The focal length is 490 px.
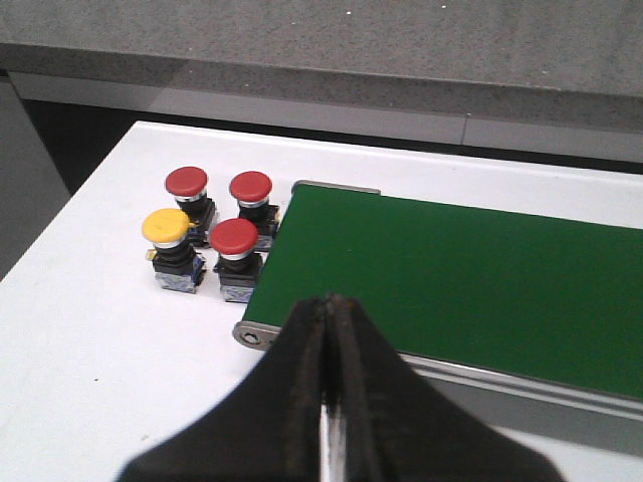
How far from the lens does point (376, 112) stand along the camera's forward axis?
568 millimetres

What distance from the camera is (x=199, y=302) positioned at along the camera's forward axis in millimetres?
437

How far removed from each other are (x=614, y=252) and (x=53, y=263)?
0.487 metres

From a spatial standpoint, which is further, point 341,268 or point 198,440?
point 341,268

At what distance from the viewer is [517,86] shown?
500 millimetres

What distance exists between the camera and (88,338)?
413 mm

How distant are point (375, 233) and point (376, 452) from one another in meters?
0.337

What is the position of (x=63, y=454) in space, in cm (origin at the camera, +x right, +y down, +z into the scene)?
(-18.1, 16.5, 34.7)

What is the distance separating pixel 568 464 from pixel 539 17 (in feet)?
1.672

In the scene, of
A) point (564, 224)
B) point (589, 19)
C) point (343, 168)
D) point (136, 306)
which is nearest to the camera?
point (564, 224)

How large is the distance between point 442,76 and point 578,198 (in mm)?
189

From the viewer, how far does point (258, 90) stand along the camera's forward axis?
1.891 ft

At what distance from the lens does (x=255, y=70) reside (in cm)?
55.5

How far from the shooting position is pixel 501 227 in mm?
399

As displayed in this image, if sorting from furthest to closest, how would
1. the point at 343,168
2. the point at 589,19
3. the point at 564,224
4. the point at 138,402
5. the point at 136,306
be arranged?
1. the point at 589,19
2. the point at 343,168
3. the point at 136,306
4. the point at 564,224
5. the point at 138,402

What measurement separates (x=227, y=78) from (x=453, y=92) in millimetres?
255

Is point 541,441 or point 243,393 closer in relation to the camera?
point 243,393

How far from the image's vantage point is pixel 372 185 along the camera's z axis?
1.774ft

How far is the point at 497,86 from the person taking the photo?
50.4cm

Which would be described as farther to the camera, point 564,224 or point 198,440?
point 564,224

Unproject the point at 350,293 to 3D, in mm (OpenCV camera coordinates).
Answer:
(20, 54, 356)

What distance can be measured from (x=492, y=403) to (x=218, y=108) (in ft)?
1.471

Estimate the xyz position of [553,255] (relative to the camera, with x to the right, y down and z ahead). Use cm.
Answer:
(17.5, 2.8, 37.6)
